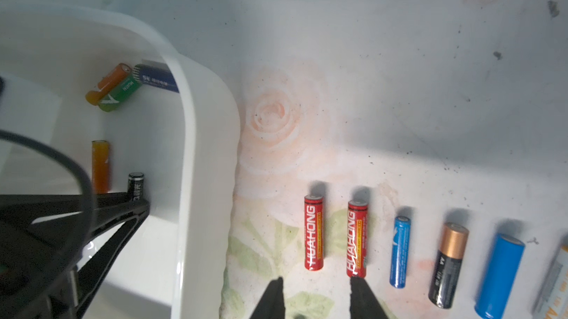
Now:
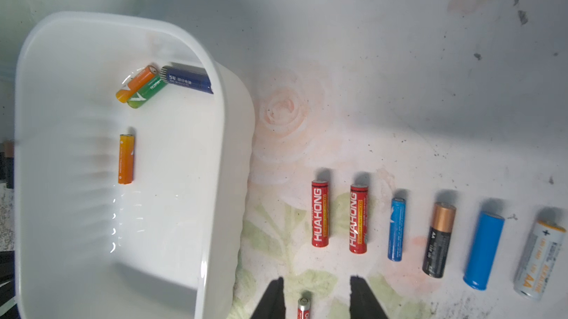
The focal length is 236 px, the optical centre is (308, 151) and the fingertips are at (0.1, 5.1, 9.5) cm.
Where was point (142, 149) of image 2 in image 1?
[117, 157]
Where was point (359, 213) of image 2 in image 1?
[358, 234]
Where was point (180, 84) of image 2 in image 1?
[156, 85]
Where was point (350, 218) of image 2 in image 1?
[348, 239]
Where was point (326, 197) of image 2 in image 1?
[321, 215]
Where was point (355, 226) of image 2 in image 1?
[353, 248]
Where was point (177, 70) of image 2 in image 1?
[151, 69]
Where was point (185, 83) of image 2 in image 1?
[161, 84]
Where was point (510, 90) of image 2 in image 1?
[535, 95]
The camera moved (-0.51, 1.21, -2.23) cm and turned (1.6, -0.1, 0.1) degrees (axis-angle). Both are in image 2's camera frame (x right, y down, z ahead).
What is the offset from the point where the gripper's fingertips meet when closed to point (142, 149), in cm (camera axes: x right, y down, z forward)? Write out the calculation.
Same point in image 1: (117, 157)
Lens distortion: small
Without the rotation = (117, 157) rotated by (-1.6, 0.1, -0.1) degrees = (117, 164)
Shift in x = 117 - 142 = -25 px
Pixels from centre = 117 - 308 = -191 px
Depth = (focal length * move right - pixels from centre * move ahead) / shift = (236 * (-0.51) - (-191) * (-2.23)) / (-25) = (-120.36 - 425.93) / (-25) = -546.29 / (-25) = 21.9 cm
Right of the camera = (x - centre x) * depth / focal length = (142 - 308) * 21.9 / 236 = -15.4 cm
Down from the camera = (y - centre y) * depth / focal length = (149 - 151) * 21.9 / 236 = -0.2 cm
Offset = (right, down, depth) - fingertips = (-15.4, -0.2, 21.9) - (0.1, 5.1, 9.5) = (-15.5, -5.3, 12.4) cm
Between the fingers? no
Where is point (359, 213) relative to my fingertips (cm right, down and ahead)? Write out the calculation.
Same point in image 1: (358, 234)
Lens distortion: small
Without the rotation = (358, 234) rotated by (-1.6, 0.1, -0.1) degrees = (359, 241)
Shift in y = 241 - 213 = 28 px
Pixels from centre = 241 - 151 = 90 px
Depth = (focal length * move down - pixels from centre * move ahead) / shift = (236 * 1.21 - 90 * (-2.23)) / 28 = (285.56 - (-200.7)) / 28 = 486.26 / 28 = 17.4 cm
Right of the camera: about 3.8 cm
Down from the camera: about 4.3 cm
Offset = (right, down, depth) - fingertips = (3.8, 4.3, 17.4) - (0.1, 5.1, 9.5) = (3.7, -0.8, 7.9) cm
Between the fingers? no
